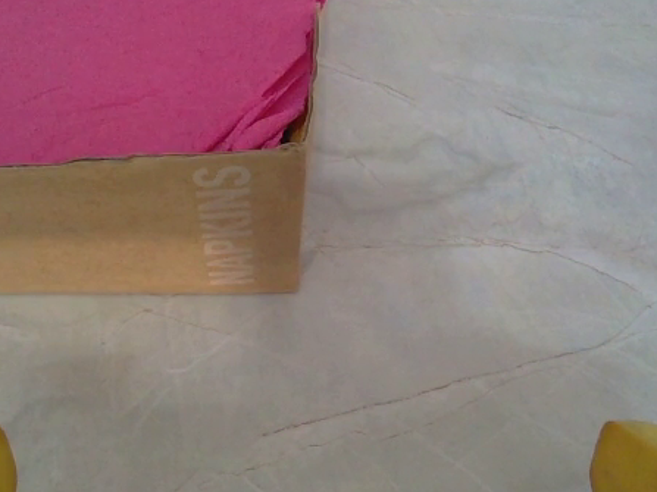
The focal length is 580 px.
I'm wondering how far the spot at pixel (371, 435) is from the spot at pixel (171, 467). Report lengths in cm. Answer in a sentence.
The real-world distance between the spot at pixel (171, 467) and the spot at pixel (371, 435) is approximately 4.9 cm.
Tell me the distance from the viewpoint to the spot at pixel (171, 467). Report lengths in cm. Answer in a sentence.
The spot at pixel (171, 467) is at a depth of 13.5 cm.
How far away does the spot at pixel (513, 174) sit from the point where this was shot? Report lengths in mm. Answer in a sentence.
Relative to the camera, the spot at pixel (513, 174) sits at a depth of 201 mm.
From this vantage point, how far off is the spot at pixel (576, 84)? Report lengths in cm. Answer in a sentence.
The estimated depth of the spot at pixel (576, 84) from the camera is 23.3 cm.
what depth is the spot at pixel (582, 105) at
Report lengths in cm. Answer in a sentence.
The estimated depth of the spot at pixel (582, 105) from the camera is 22.6 cm.
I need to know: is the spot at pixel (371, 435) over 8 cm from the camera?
Yep.
